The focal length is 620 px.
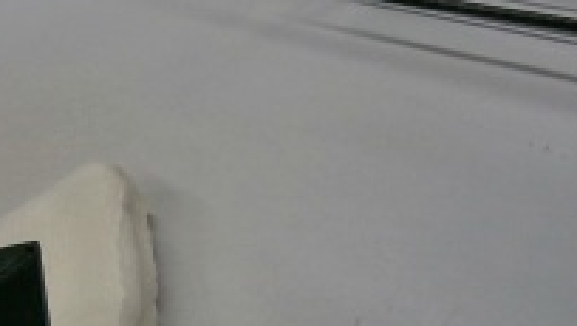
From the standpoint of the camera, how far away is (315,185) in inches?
7.87

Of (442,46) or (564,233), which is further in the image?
(442,46)

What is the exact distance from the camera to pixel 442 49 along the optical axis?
9.30 inches

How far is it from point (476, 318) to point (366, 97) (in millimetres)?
99

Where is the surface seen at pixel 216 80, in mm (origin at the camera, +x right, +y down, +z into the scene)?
(-30, -33, 258)

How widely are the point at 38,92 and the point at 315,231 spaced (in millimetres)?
168

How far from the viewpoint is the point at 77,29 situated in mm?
322

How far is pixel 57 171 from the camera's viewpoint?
0.787 feet

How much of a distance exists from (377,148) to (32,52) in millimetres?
200

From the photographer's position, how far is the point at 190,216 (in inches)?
8.02

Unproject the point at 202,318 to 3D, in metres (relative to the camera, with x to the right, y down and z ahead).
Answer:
(-0.025, 0.045, 0.173)

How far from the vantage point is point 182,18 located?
0.994ft

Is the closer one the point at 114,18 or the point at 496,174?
the point at 496,174

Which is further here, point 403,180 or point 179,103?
point 179,103

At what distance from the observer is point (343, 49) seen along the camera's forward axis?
0.824ft

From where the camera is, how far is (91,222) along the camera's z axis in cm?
18.1

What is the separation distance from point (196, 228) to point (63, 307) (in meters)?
0.05

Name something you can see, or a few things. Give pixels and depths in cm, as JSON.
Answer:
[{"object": "folded white cloth", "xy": [86, 304], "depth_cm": 16.1}]
